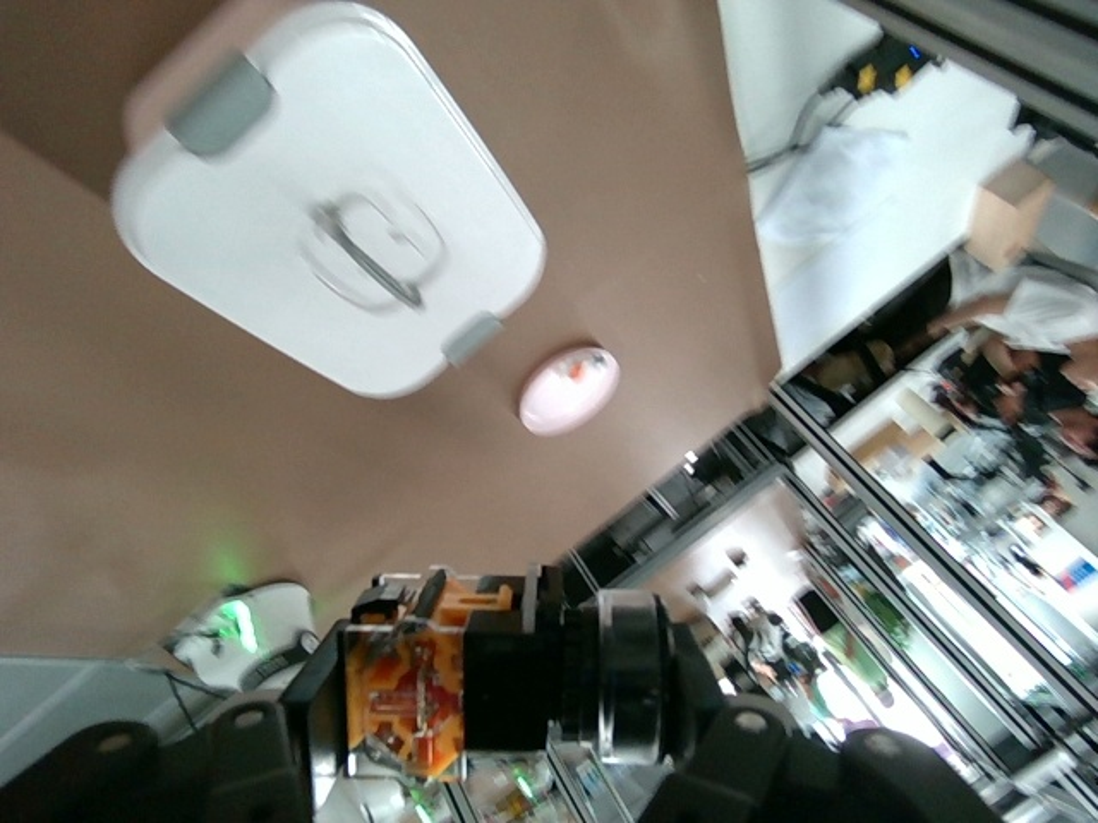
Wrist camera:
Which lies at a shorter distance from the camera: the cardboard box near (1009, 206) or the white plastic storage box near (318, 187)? The white plastic storage box
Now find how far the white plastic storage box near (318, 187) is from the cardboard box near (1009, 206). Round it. 153 cm
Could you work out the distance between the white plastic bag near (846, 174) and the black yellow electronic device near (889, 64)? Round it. 20 cm
